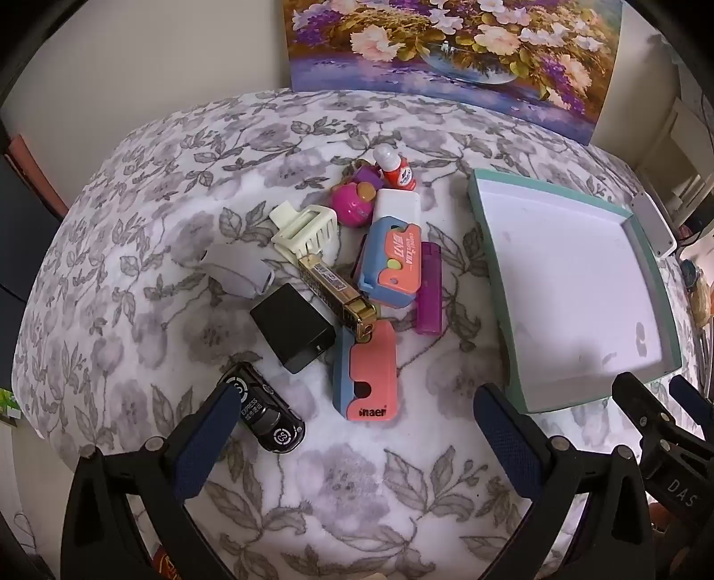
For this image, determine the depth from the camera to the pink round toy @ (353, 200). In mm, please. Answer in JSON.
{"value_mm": 217}
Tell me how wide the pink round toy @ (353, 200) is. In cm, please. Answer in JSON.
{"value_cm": 3.7}
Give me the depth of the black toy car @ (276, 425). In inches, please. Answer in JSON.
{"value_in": 6.4}
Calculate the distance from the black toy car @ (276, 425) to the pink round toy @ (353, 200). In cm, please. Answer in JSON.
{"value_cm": 18.3}
